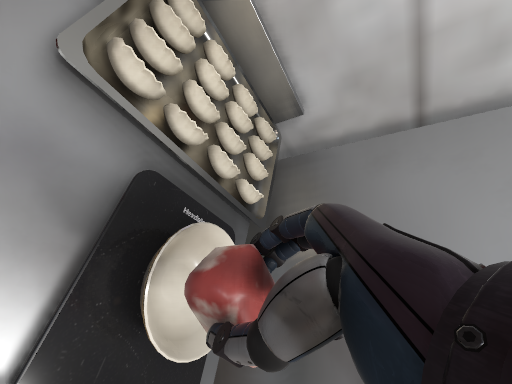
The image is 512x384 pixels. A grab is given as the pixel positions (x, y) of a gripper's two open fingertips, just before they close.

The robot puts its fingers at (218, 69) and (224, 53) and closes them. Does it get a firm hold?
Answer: Yes

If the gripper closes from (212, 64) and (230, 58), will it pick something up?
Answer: Yes

